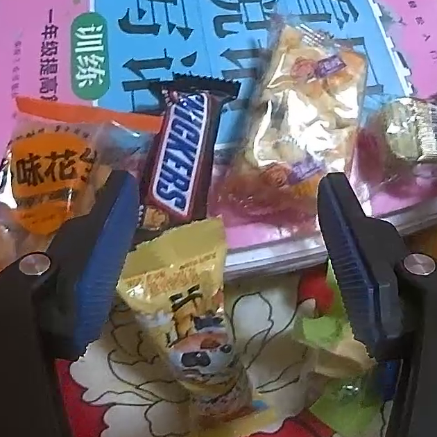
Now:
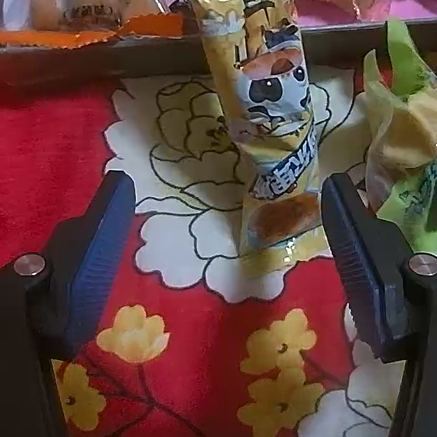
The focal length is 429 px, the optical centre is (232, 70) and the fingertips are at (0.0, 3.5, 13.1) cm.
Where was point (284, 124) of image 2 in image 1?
[214, 378]
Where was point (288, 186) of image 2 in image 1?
[222, 410]
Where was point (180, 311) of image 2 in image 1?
out of view
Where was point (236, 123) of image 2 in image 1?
[174, 372]
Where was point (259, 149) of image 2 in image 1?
[196, 388]
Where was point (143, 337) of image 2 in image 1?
out of view
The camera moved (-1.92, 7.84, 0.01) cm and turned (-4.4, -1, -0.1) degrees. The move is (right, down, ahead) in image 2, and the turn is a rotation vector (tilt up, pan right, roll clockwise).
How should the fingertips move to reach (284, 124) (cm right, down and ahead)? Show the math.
In image 1: (214, 378)
Lens distortion: too large to triangulate
Estimated depth ≈ 12.4 cm
Right of the camera = (x - centre x) * depth / focal length = (284 - 232) * 12.4 / 429 = 1.5 cm
Down from the camera = (y - centre y) * depth / focal length = (124 - 70) * 12.4 / 429 = 1.6 cm
From the fingertips = (right, down, depth) - fingertips = (1.5, 1.6, 12.4) - (0.0, 3.5, 13.1) = (1.5, -1.9, -0.7) cm
Between the fingers? no
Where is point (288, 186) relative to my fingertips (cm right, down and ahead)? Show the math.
In image 1: (222, 410)
Lens distortion: too large to triangulate
Estimated depth ≈ 13.0 cm
Right of the camera = (x - centre x) * depth / focal length = (288 - 232) * 13.0 / 429 = 1.7 cm
Down from the camera = (y - centre y) * depth / focal length = (186 - 70) * 13.0 / 429 = 3.5 cm
From the fingertips = (right, down, depth) - fingertips = (1.7, 3.5, 13.0) - (0.0, 3.5, 13.1) = (1.7, 0.0, -0.1) cm
Between the fingers? yes
